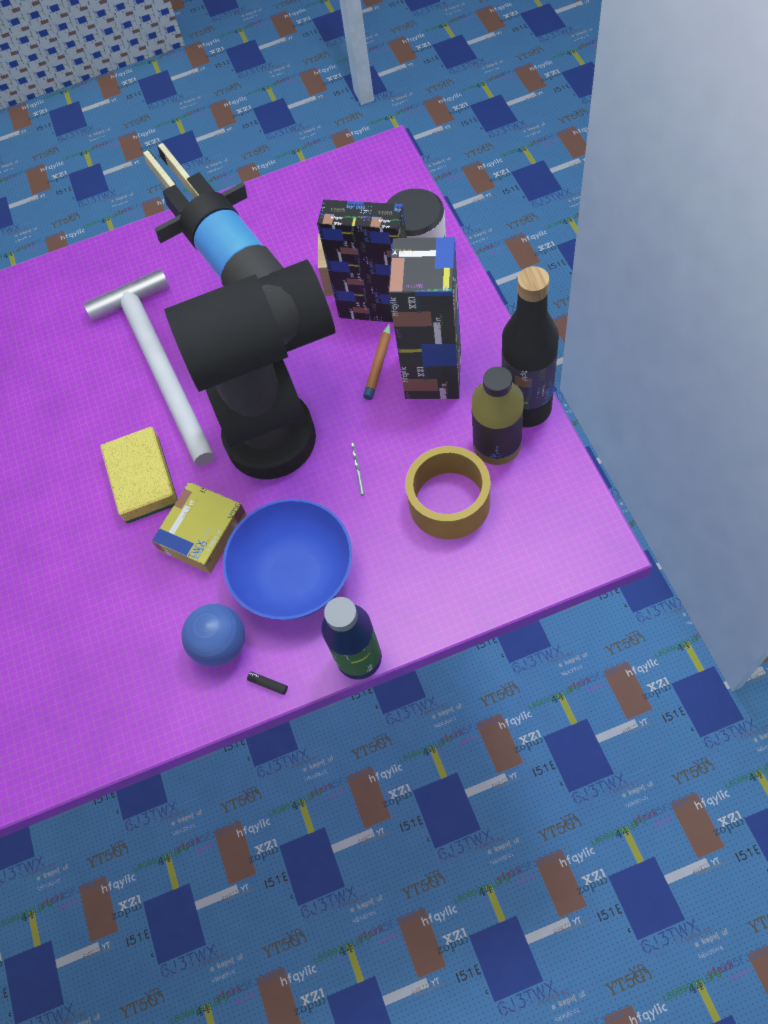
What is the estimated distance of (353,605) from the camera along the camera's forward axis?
0.90 metres

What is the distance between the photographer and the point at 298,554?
108.4 cm

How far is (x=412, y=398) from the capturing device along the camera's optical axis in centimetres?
116.2

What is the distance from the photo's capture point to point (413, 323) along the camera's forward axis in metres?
1.03

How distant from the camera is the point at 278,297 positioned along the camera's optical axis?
3.125 feet

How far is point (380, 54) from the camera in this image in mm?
2743

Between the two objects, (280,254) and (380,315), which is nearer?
(380,315)

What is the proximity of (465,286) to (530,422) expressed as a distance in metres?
0.22

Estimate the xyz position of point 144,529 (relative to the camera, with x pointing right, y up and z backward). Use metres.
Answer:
(-0.280, -0.020, -1.123)

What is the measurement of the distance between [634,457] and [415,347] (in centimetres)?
94.3

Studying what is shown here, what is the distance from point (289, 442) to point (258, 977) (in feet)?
3.62

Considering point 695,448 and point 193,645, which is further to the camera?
point 695,448

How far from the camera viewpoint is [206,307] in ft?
2.84

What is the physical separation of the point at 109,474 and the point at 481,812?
3.416 feet

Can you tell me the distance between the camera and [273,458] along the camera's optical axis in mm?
1106

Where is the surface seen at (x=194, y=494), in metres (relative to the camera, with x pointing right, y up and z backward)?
(-0.218, 0.020, -1.104)

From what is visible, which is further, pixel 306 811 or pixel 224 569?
pixel 306 811

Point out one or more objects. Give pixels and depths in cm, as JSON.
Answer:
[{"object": "box", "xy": [360, 255], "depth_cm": 111.0}, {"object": "bottle", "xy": [532, 346], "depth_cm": 99.5}]
